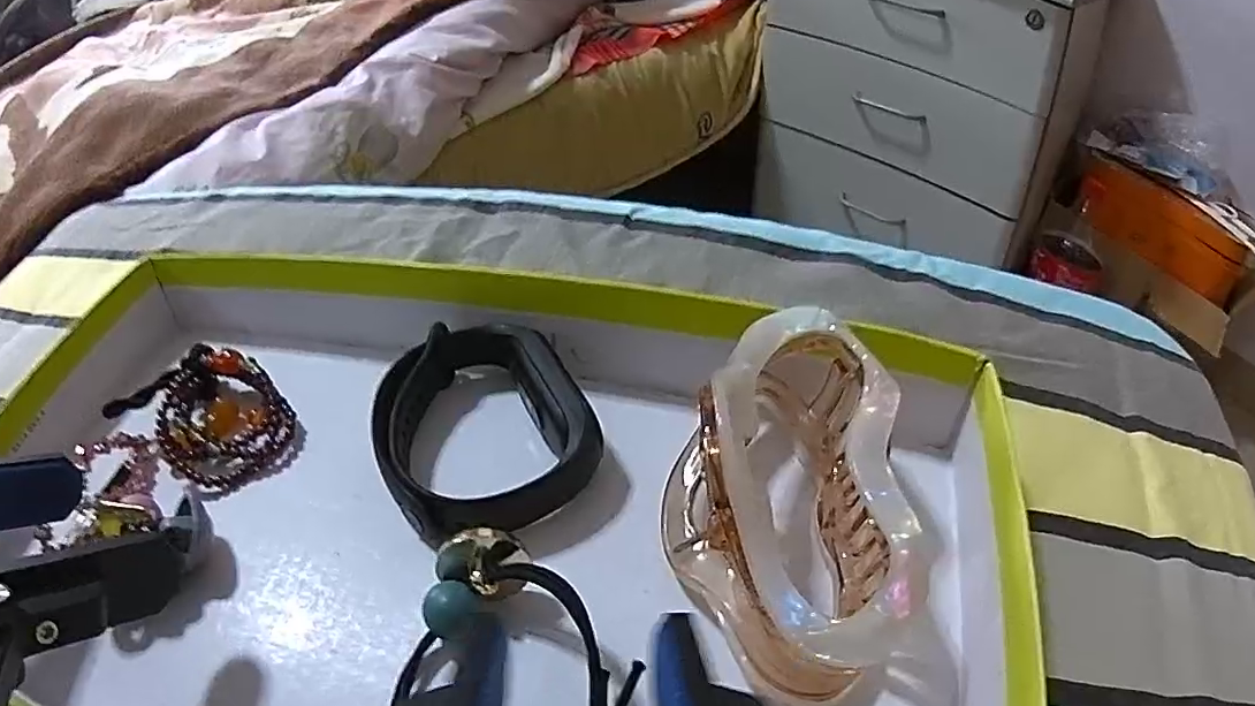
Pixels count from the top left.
Q: Would a 0.07 m gap between the fingers be wide enough for the black wristband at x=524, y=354?
A: yes
Q: Give the horizontal direction the tray at x=263, y=675 has to move in to be centred in the image.
A: right
Q: Please say whether the black wristband appears left or right of the tray at x=263, y=675 in the photo.
A: right
